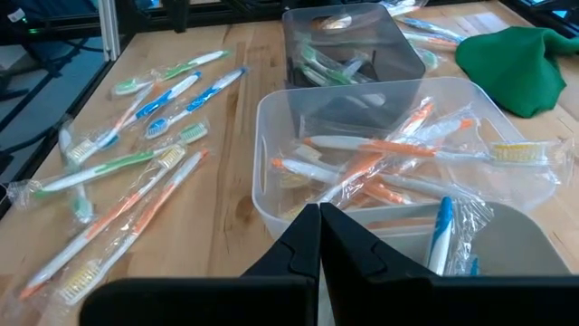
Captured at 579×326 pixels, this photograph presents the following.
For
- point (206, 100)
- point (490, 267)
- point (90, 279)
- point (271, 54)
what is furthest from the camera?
point (271, 54)

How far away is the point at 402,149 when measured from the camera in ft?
0.795

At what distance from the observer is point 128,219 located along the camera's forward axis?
0.917 ft

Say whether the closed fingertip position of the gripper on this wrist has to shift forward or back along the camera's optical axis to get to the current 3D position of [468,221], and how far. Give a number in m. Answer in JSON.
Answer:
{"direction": "forward", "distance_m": 0.064}

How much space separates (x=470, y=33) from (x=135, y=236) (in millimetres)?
576

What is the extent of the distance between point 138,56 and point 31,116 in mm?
2027

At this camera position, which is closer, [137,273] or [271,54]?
[137,273]

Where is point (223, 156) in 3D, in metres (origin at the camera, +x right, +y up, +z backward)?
(-0.083, 0.008, -0.333)

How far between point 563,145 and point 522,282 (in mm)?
377

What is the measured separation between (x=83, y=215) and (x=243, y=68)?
11.70 inches

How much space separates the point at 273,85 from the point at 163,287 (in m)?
0.412

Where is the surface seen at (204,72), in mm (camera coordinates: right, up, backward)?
(-144, 142, -459)

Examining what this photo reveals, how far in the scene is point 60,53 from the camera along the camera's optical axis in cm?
246.4

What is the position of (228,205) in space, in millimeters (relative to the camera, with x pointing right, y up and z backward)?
(-66, -41, -286)

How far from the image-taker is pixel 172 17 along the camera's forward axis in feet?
0.868

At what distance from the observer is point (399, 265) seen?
6.1cm

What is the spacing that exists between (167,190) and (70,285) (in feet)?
0.357

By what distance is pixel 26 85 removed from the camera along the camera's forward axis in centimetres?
216.2

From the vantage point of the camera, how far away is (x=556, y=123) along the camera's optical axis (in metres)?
0.334

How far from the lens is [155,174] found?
0.315 m

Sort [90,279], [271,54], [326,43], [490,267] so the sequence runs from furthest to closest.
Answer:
[271,54], [326,43], [90,279], [490,267]

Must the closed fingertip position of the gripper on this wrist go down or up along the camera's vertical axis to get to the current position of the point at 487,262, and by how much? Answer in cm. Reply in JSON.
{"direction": "down", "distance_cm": 4.8}

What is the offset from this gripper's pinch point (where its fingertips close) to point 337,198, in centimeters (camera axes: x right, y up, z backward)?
(2.3, -1.0, -12.2)

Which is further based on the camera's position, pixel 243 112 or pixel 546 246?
pixel 243 112

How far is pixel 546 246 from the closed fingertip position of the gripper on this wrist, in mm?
139

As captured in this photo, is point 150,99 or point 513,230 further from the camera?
point 150,99

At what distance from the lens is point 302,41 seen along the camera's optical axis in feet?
1.428
